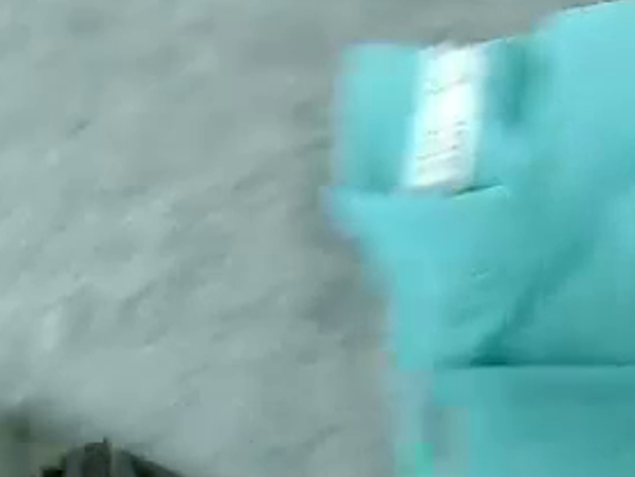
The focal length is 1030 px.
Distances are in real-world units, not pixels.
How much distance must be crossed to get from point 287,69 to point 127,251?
0.07 metres

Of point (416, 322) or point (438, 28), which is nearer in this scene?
point (416, 322)

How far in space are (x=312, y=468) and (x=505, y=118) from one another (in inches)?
4.00

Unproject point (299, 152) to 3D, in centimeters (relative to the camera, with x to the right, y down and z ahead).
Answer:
(-0.5, -2.3, 28.6)

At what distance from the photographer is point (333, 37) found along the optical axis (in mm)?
296

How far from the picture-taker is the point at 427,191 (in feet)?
0.88

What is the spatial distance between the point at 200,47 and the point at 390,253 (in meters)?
0.09

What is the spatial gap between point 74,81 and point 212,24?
0.151 ft

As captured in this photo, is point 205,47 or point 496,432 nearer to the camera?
point 496,432

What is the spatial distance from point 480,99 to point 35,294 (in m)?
0.13

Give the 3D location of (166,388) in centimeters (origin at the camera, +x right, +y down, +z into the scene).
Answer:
(-4.0, 4.0, 27.0)

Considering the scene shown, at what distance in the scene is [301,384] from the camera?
0.861 feet

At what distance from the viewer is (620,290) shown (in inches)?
9.98

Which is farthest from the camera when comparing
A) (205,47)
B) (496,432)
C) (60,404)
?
(205,47)

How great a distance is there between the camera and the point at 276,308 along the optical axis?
27.1cm

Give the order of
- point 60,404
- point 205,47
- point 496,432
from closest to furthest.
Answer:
point 496,432 → point 60,404 → point 205,47

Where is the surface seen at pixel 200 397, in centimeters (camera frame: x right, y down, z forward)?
(-3.0, 4.2, 26.7)

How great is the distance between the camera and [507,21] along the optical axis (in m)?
0.28

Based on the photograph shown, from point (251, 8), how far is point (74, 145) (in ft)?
0.21

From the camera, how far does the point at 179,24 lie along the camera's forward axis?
0.31 meters

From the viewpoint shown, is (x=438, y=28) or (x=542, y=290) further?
(x=438, y=28)

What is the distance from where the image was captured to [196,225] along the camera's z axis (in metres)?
0.28

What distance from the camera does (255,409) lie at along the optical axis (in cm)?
26.3
